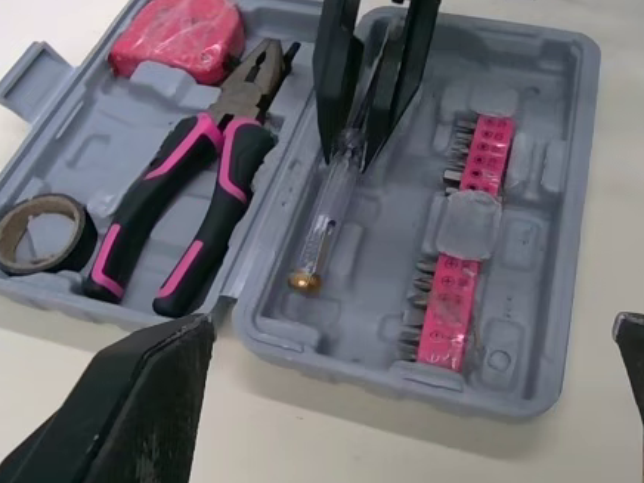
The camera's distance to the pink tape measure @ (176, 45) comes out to 11.9 in.
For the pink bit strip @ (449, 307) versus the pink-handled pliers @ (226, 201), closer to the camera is the pink bit strip.
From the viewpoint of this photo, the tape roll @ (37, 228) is 10.2 in away.
